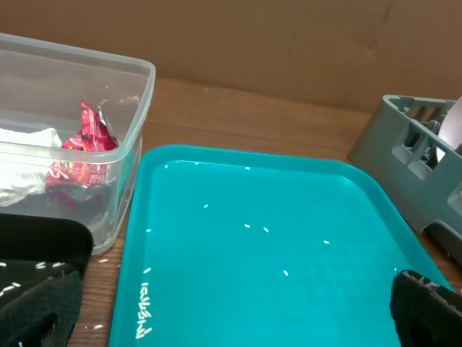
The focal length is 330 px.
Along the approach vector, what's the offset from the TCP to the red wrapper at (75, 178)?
13.0 cm.
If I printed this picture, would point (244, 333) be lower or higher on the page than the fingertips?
Lower.
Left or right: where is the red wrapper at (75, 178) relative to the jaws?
Left.
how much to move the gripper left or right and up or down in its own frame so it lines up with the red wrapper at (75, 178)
Left by 11.4 cm / down by 3.5 cm.
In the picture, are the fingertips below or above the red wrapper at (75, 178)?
Below.
